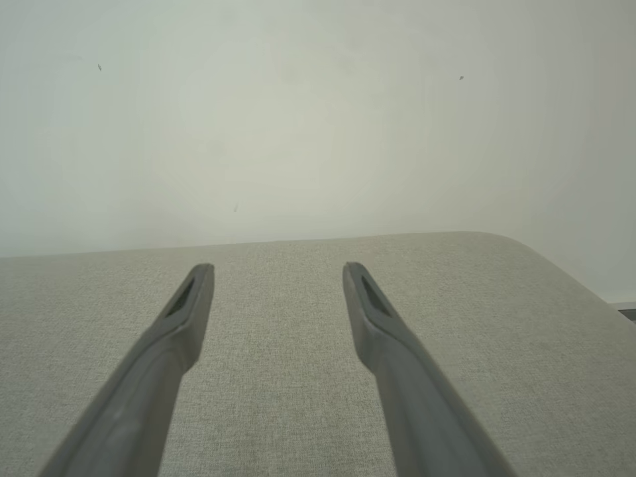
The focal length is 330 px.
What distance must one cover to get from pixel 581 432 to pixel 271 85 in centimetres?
52.0

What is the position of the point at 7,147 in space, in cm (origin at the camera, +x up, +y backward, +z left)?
(15.6, -49.0, 52.8)

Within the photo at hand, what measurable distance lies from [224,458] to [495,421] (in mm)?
176

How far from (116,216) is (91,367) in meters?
0.403

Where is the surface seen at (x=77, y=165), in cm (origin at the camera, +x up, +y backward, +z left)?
(12.5, -51.6, 41.5)

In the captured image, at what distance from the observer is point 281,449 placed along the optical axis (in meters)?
0.198

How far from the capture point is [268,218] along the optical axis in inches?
23.48

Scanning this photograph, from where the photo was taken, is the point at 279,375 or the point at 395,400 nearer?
the point at 395,400

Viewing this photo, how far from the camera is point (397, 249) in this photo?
1.396 feet

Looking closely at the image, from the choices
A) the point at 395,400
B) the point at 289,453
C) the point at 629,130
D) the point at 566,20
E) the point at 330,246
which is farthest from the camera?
the point at 629,130

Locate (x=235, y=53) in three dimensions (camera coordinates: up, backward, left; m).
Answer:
(0.279, -0.473, 0.124)

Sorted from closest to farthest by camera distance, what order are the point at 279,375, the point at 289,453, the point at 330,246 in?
the point at 289,453
the point at 279,375
the point at 330,246

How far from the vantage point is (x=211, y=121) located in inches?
20.10

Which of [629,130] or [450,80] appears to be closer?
[450,80]

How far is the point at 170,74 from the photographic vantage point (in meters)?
0.474

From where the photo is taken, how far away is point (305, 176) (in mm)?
569

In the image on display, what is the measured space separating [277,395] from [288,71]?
17.86 inches

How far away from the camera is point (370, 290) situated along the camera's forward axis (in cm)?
9.5

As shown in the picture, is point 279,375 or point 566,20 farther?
point 566,20

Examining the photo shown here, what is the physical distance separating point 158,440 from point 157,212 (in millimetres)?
575

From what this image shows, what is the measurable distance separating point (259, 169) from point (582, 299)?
1.521 ft

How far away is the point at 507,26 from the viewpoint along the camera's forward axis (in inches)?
19.69

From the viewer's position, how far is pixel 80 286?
0.336 metres
